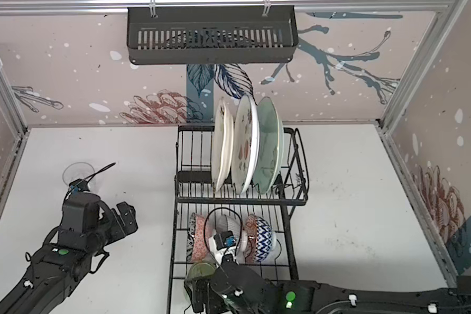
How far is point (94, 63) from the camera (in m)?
1.104
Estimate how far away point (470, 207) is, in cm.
91.1
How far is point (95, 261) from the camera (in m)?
0.938
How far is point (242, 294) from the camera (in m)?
0.579
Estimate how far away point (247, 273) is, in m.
0.591
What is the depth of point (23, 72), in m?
1.119
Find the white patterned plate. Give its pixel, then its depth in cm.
(247, 164), 69.2 cm
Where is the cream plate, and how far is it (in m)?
(222, 154), 0.696 m
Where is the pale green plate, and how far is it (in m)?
(267, 169), 0.692 m
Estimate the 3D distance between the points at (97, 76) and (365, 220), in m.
0.850
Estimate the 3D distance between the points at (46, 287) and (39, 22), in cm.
73.4
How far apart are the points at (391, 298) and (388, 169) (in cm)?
72.1
